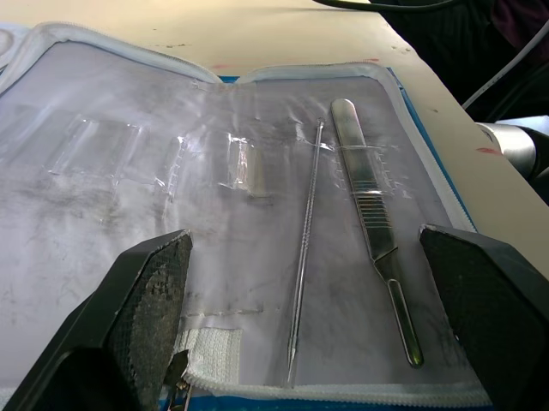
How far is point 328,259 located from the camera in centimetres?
9.7

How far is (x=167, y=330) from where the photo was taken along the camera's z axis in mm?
79

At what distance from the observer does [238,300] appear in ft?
0.29

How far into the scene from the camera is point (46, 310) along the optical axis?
0.276ft

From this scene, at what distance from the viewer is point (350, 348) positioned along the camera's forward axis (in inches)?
3.10

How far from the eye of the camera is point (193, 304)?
0.09 metres

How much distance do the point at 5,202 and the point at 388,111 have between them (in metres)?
0.15

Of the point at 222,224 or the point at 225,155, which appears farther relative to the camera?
the point at 225,155

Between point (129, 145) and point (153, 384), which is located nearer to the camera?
point (153, 384)

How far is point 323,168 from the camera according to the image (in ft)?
0.41

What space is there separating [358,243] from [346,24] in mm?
219

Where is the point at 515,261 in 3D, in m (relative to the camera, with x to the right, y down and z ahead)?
(0.048, 0.011, 0.067)

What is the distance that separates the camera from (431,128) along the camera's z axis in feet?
0.49

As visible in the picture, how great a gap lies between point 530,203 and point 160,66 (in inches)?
6.69

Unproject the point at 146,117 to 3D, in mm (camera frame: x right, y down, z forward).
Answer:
(-56, -37, 145)

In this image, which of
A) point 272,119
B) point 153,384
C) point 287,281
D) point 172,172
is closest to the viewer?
point 153,384

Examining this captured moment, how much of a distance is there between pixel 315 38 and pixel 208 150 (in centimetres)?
15.8

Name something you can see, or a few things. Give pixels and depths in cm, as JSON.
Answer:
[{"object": "thin probe", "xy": [301, 274], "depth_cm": 9.4}]
